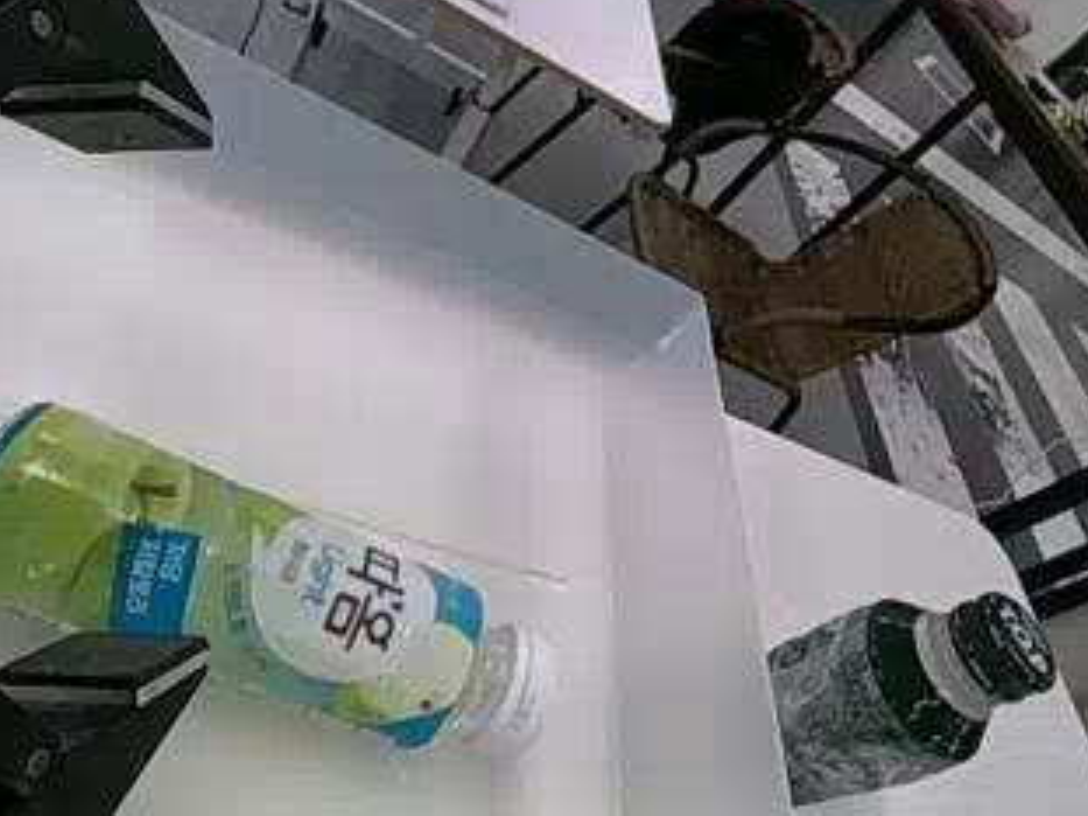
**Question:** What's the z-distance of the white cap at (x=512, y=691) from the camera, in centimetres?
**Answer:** 23 cm

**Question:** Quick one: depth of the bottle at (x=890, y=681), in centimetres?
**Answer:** 29 cm

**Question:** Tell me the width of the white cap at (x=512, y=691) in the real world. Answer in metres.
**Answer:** 0.03 m

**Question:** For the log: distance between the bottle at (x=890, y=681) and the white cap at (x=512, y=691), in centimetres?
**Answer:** 16 cm

